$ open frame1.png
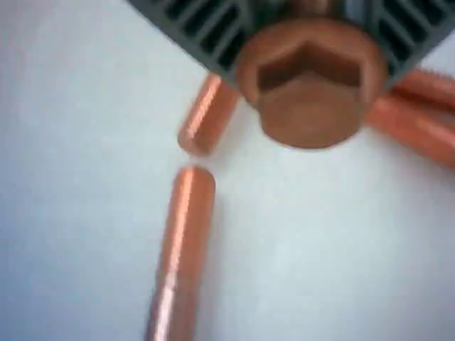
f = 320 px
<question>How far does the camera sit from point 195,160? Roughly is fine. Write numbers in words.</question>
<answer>Eighteen centimetres.</answer>
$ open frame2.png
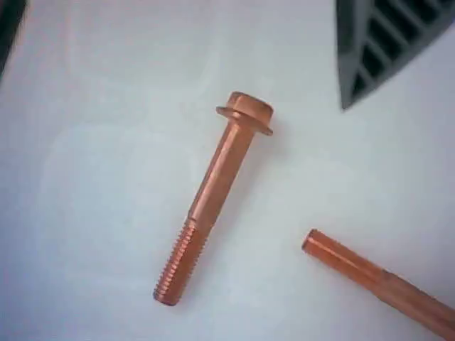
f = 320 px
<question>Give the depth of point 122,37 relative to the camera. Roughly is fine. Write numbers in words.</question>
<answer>Seventeen centimetres.</answer>
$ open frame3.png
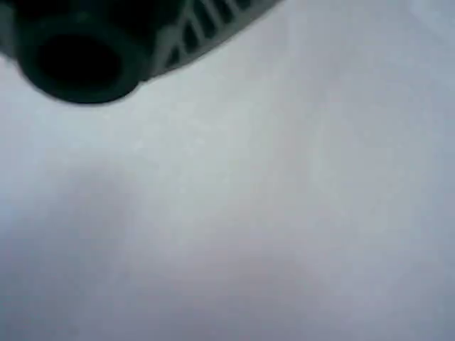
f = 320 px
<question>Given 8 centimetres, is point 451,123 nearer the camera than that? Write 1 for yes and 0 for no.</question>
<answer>0</answer>
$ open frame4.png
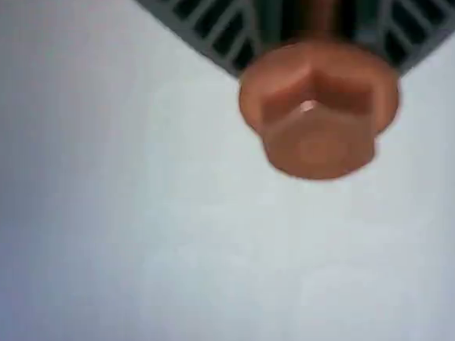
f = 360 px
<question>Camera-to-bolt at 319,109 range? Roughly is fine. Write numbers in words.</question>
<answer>Six centimetres.</answer>
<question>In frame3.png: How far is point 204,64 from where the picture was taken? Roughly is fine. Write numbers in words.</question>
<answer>Sixteen centimetres.</answer>
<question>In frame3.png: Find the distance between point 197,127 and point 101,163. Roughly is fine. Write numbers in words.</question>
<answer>Six centimetres.</answer>
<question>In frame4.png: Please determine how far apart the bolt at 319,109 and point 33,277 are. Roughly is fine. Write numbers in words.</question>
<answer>Thirty-one centimetres.</answer>
